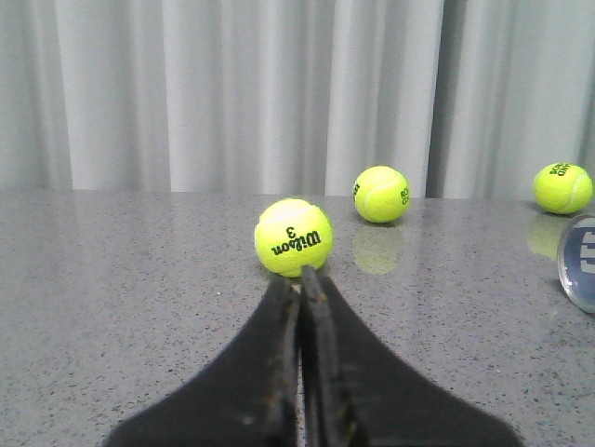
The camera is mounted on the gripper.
### Taking depth into account, what's the distance between the point at (337, 24) and the point at (506, 402), in inches? Answer in a sentence.
The distance is about 20.1 inches.

### Let me know the depth of the point at (83, 173). Use inches. Answer in a sentence.
Its depth is about 26.6 inches.

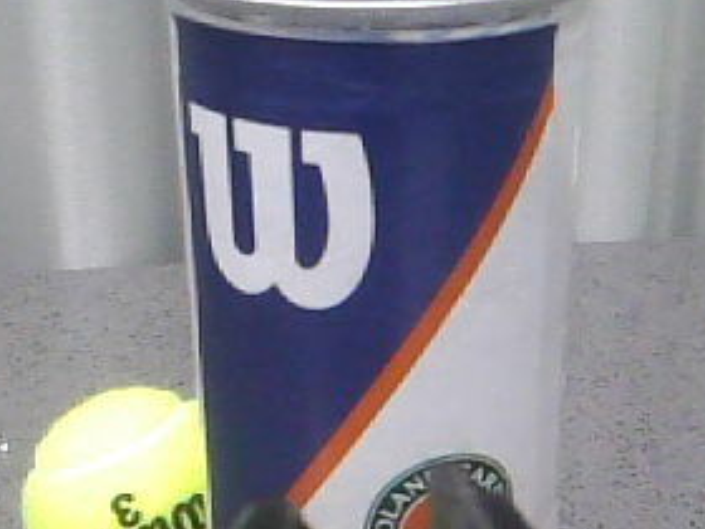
### Taking depth into account, what's the distance between the point at (275, 321) and the point at (242, 137), in inches? Answer in a sentence.
The distance is about 1.2 inches.

### Let me know the depth of the point at (386, 479). Use inches. Answer in a sentence.
Its depth is about 8.3 inches.

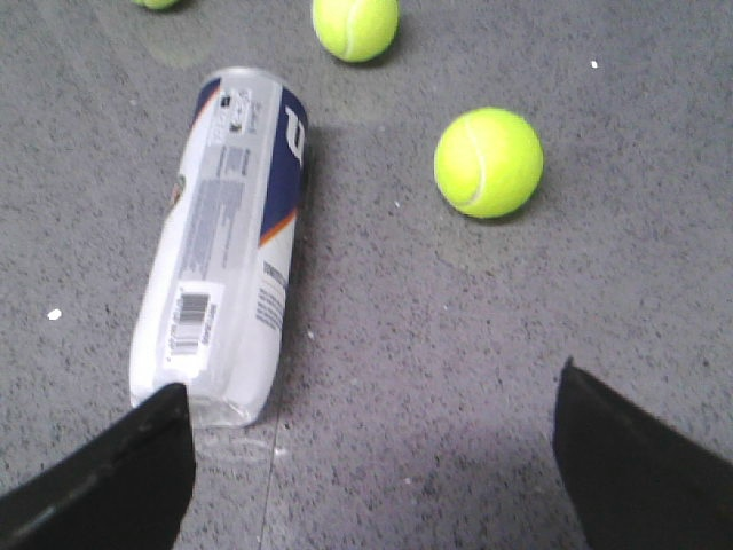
### Taking depth into account, what's the distance between the point at (23, 171) and the point at (477, 418), in inches? Answer in a sentence.
The distance is about 14.7 inches.

### Let me know the depth of the point at (477, 418). Use inches. Answer in a sentence.
Its depth is about 12.1 inches.

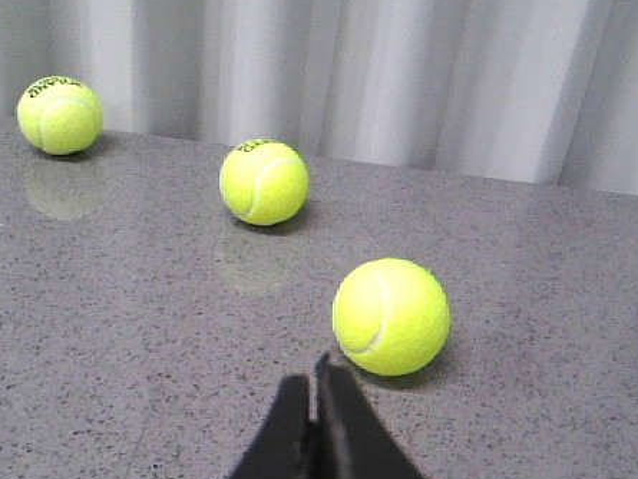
### Taking depth into account, what's the distance between the point at (608, 194) and the point at (99, 445), in inches? Answer in a sentence.
The distance is about 21.2 inches.

### Let me know the depth of the point at (316, 136). Use inches. Answer in a sentence.
Its depth is about 28.0 inches.

